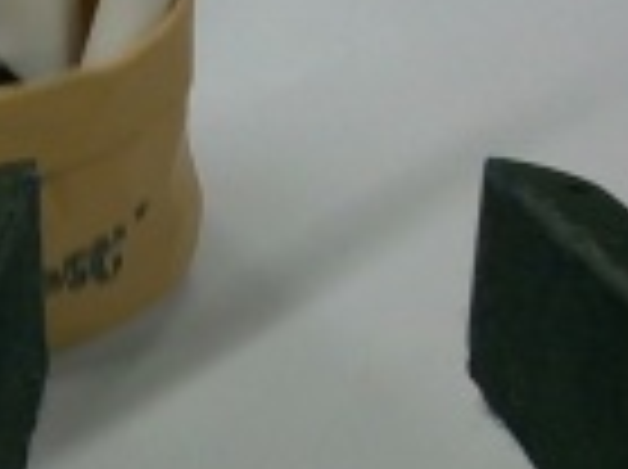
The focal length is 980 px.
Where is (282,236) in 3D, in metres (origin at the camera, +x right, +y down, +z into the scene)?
(-0.008, 0.000, 0.234)

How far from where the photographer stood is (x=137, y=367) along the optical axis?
20.8 centimetres

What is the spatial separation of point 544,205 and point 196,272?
0.455ft

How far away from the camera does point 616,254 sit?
0.09 meters

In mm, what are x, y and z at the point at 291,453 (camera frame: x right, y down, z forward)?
(-5, 43, 200)

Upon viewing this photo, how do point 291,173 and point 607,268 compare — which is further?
point 291,173

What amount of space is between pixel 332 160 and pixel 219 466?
89mm

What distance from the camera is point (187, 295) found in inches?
8.71

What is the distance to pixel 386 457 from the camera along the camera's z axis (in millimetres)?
201

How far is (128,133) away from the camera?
16.7cm

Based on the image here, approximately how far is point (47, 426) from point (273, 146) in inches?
3.72

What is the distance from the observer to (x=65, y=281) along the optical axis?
0.18m

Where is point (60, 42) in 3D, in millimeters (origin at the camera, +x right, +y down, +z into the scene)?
(-50, -38, 187)

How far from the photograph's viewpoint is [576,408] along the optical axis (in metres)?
0.09

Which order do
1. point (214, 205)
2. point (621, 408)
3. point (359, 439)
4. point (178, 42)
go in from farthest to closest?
point (214, 205)
point (359, 439)
point (178, 42)
point (621, 408)

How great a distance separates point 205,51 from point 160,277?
9.3 centimetres

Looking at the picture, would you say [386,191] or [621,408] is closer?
[621,408]

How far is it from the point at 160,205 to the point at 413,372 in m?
0.07

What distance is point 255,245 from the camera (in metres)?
0.23

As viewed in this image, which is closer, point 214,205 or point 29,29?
point 29,29

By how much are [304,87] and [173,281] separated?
0.245ft

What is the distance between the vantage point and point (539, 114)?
269mm

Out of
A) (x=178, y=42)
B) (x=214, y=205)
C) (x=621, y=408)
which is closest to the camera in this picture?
(x=621, y=408)
